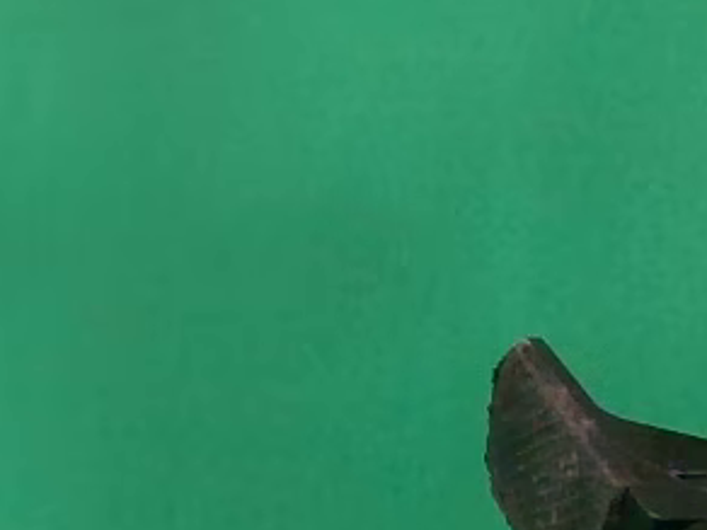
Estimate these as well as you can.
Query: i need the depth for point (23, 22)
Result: 31.0 cm.
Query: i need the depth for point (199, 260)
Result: 30.5 cm.
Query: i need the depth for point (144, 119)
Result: 30.9 cm.
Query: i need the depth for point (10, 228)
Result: 29.9 cm.
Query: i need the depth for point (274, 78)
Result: 31.6 cm.
